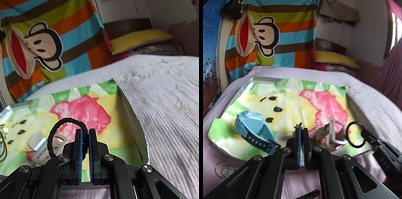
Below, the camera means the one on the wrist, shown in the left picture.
Okay, the point at column 94, row 194 versus the tray at column 129, row 110: which one's closer to the camera? point at column 94, row 194
What's the distance to the point at column 146, row 18 from the camera position? In mm, please. Just the number. 1376
Which lies at a shorter distance from the camera: the point at column 160, row 82 or the point at column 137, row 153? point at column 137, row 153
In this picture, how far from the camera is the point at column 121, row 24? In mm, please. Just the number. 1405
camera-to-point at column 51, row 66 minus camera-to-point at column 46, row 126? In mm, please. Just the number. 1004
How far apart, point to point, are the point at column 46, row 126 and the tray at column 129, row 110? In mm, please. Just the number. 185
If I drew a straight line from the point at column 137, row 153 to the point at column 51, row 66, how long would it be? In mm, please. Just the number. 1317
Give an estimate of the distance between the point at column 121, row 24 and the point at column 146, row 18. In mm, please. Just the number. 396
